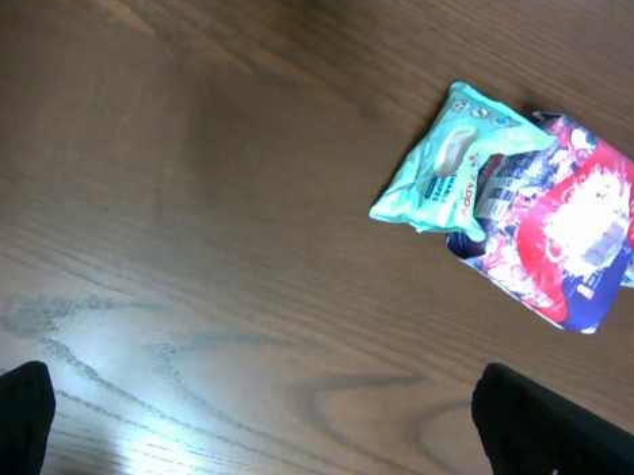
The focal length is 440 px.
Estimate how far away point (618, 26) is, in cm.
37.9
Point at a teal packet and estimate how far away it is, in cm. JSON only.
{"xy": [478, 130], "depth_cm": 30.7}
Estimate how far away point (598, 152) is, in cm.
31.3
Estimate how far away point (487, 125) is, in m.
0.307
